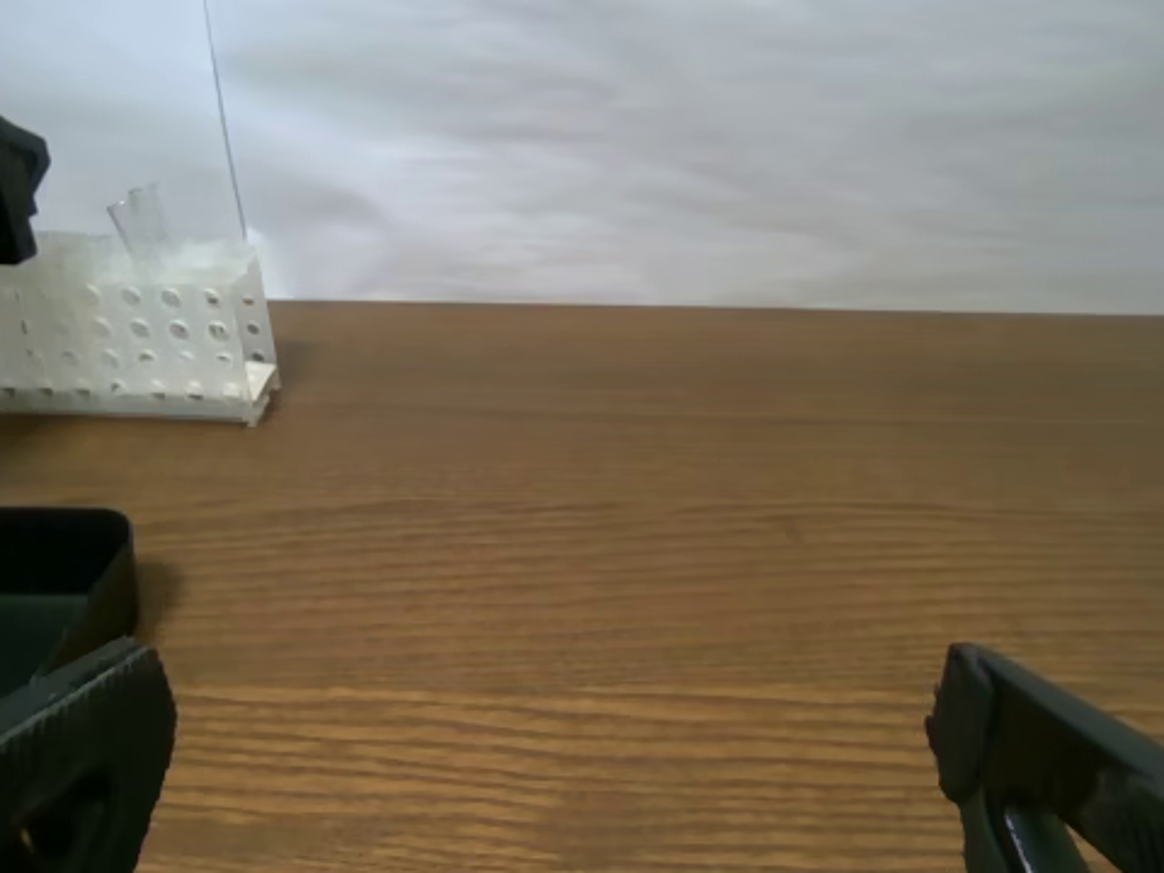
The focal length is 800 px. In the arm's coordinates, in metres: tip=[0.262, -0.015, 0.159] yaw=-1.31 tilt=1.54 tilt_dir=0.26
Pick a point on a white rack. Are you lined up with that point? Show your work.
White rack: at (71, 335)
Going straight down, the gripper lands: below the picture
Gap right in the picture ~ -0.272 m
Gap up in the picture ~ 0.340 m
Picture right, in the arm's axes = (cos(yaw), sin(yaw)) = (cos(-1.31), sin(-1.31)) = (0.258, -0.966)
Picture up, in the arm's axes = (-sin(yaw), cos(yaw)) = (0.966, 0.258)
Move = gap right * picture right + gap up * picture up = -0.272 * (0.258, -0.966) + 0.340 * (0.966, 0.258) = (0.258, 0.350) m
New position = tip + move = (0.262, -0.015) + (0.258, 0.350) = (0.520, 0.335) m
Distance to move = sqrt(0.258**2 + 0.350**2) = 0.435 m
Lined up (within 0.02 m)? 0.435 >= 0.02, so no
